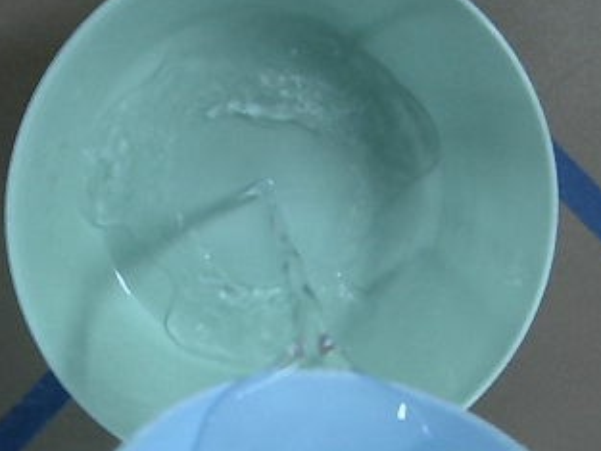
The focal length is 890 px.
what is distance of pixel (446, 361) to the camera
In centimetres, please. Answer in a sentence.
Pixel (446, 361) is at a depth of 21.3cm.
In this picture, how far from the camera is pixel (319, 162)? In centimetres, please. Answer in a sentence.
The camera is separated from pixel (319, 162) by 23.0cm.
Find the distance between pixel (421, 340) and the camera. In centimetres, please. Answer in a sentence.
The camera is separated from pixel (421, 340) by 22.0cm.
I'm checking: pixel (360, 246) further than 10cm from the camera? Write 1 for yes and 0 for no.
1
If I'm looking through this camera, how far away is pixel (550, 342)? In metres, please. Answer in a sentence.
Pixel (550, 342) has a depth from the camera of 0.253m.
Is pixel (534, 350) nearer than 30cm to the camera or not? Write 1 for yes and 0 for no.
1
